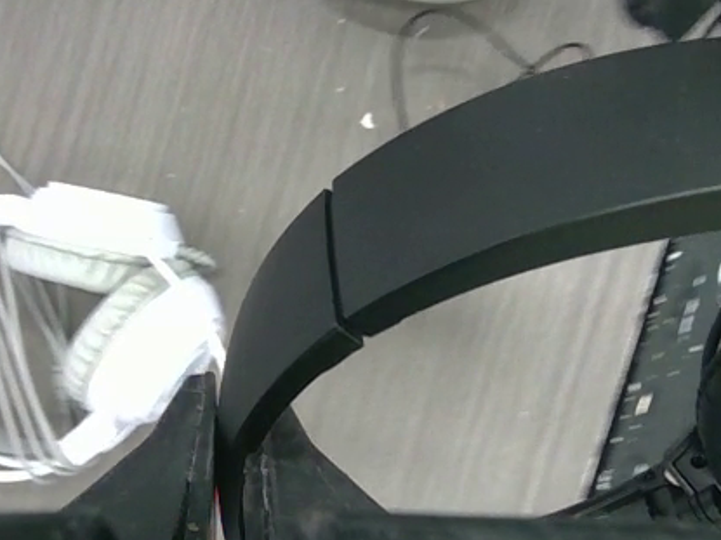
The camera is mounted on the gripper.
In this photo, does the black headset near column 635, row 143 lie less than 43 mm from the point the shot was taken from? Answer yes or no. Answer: No.
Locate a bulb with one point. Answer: Not in frame.
